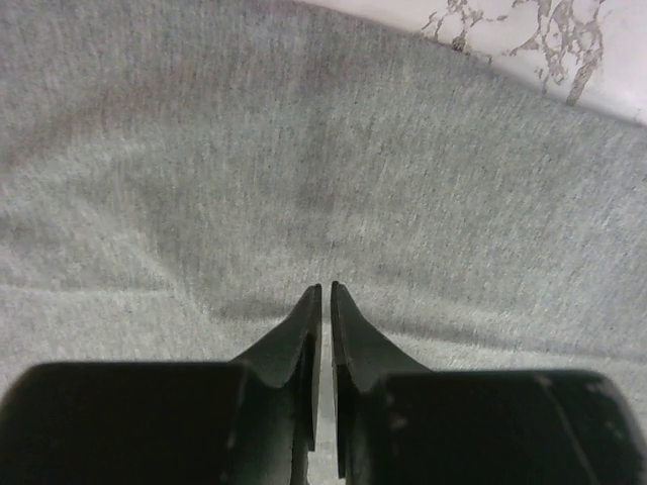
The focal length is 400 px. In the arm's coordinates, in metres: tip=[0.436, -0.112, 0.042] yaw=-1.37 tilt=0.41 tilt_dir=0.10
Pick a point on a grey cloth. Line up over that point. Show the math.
Grey cloth: at (212, 159)
Spot straight below the gripper: (322, 258)
Gap right in the picture ≈ -0.041 m
Gap up in the picture ≈ 0.046 m
Picture right, in the arm's axes = (cos(yaw), sin(yaw)) = (cos(-1.37), sin(-1.37)) = (0.199, -0.980)
Picture up, in the arm's axes = (-sin(yaw), cos(yaw)) = (0.980, 0.199)
Move = gap right · picture right + gap up · picture up = -0.041 · (0.199, -0.980) + 0.046 · (0.980, 0.199) = (0.037, 0.049) m
Goal = tip + move = (0.436, -0.112) + (0.037, 0.049) = (0.473, -0.063) m
Distance to move = √(0.037² + 0.049²) = 0.061 m
Lined up already (within 0.02 m)? 0.061 ≥ 0.02, so no
